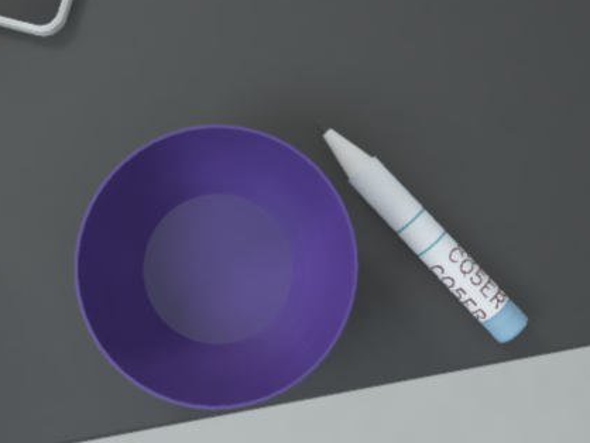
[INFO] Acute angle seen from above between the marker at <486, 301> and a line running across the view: 47°
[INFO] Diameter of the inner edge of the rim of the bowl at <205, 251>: 10cm
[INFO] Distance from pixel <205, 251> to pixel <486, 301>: 12cm
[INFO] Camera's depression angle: 82°
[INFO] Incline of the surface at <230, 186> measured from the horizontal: 44°
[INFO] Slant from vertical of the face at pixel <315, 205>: 23°
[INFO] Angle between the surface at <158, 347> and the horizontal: 52°
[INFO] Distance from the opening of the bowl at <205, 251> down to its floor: 4cm
